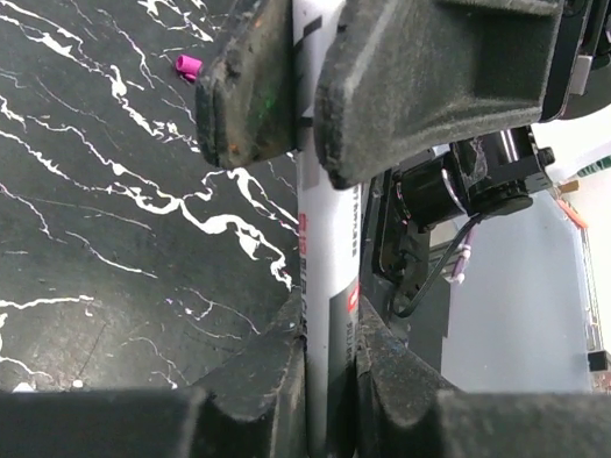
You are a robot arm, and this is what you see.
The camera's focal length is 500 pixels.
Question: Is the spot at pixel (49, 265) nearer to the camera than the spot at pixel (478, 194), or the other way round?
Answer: spot at pixel (49, 265)

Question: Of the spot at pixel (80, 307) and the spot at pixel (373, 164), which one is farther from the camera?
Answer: spot at pixel (80, 307)

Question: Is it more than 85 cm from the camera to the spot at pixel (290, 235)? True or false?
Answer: False

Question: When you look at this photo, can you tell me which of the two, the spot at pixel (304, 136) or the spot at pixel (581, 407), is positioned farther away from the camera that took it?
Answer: spot at pixel (304, 136)

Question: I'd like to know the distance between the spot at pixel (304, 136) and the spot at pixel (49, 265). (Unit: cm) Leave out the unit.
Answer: 22.8

